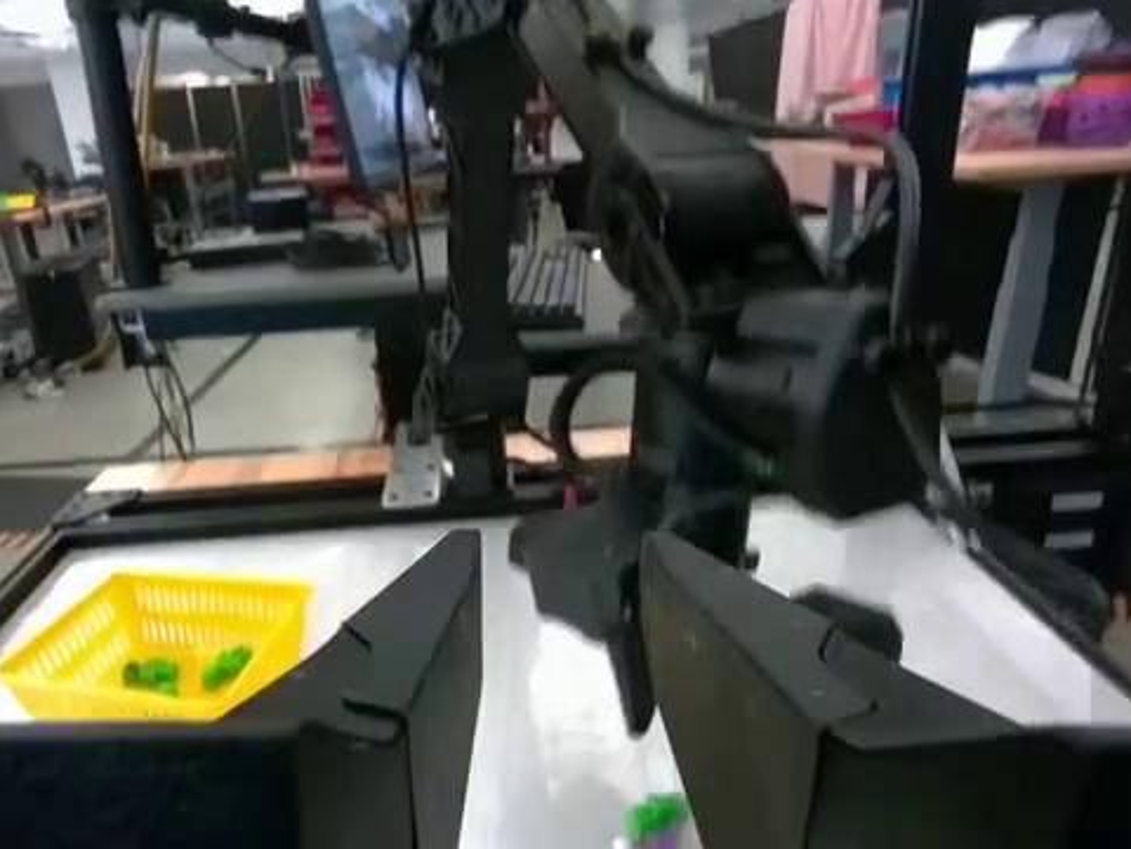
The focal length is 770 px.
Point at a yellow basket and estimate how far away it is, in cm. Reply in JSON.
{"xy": [175, 616], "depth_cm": 51.2}
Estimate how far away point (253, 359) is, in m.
3.96
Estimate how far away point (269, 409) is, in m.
3.28
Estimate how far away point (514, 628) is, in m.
0.52
